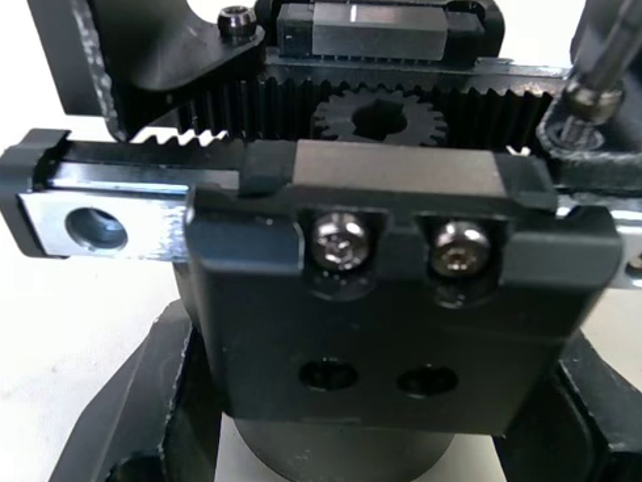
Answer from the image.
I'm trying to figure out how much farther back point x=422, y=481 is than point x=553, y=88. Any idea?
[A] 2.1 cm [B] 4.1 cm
[A]
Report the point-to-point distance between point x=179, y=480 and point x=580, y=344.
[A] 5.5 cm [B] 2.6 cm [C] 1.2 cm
[A]
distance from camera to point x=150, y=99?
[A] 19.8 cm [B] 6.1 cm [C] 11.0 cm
[B]
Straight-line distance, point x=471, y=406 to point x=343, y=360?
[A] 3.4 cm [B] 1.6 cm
[B]
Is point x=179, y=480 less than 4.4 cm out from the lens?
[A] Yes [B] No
[B]
